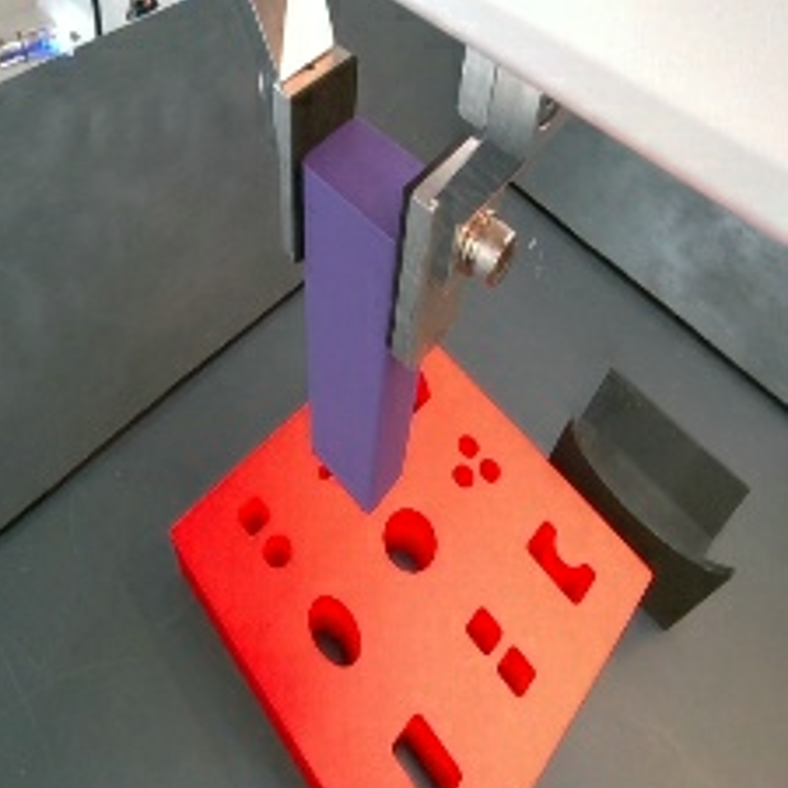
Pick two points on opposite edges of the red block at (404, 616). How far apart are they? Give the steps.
Physical size ≈ 22.8 cm
Endpoints: (280, 731), (556, 478)
Size in the image = √((556 - 280)² + (731 - 478)²) = 374 px
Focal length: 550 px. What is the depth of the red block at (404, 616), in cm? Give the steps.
Distance = focal length · physical size / size in the image = 550 · 22.8 / 374 = 33.5 cm
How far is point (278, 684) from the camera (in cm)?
31.6
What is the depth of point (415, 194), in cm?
11.9
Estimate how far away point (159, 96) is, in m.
0.42
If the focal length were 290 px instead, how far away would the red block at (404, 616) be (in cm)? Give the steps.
Distance = focal length · physical size / size in the image = 290 · 22.8 / 374 = 17.7 cm
